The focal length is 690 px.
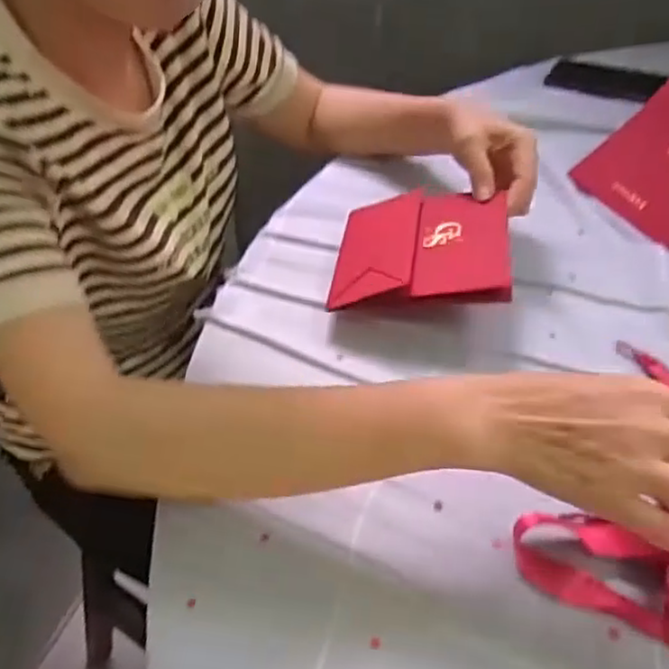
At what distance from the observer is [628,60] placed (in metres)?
0.856

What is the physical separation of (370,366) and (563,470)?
0.654ft

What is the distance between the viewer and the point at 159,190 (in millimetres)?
622

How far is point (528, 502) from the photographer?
419mm

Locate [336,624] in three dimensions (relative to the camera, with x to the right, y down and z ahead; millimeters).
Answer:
(1, 157, 373)

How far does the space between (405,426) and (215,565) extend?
0.141 meters

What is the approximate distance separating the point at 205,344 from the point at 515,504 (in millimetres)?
256

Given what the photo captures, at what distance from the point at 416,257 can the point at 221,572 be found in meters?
0.272

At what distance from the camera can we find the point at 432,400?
0.361 metres

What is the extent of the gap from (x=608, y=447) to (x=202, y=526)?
234mm

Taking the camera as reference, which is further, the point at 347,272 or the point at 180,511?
the point at 347,272

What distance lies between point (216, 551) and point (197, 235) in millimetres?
328

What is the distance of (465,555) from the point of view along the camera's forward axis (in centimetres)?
39.9

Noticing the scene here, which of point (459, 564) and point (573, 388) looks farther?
point (459, 564)

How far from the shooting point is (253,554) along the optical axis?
0.402 metres

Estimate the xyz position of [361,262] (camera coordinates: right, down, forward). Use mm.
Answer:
(22, -57, 549)

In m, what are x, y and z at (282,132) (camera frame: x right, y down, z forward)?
(-0.058, -0.224, 0.766)

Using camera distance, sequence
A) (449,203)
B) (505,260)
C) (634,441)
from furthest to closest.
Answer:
(449,203), (505,260), (634,441)

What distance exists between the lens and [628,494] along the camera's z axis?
323 millimetres

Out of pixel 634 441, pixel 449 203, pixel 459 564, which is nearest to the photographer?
pixel 634 441

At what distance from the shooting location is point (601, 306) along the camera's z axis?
0.541 m

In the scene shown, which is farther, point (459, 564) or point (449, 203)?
point (449, 203)

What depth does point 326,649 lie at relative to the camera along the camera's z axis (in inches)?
14.29
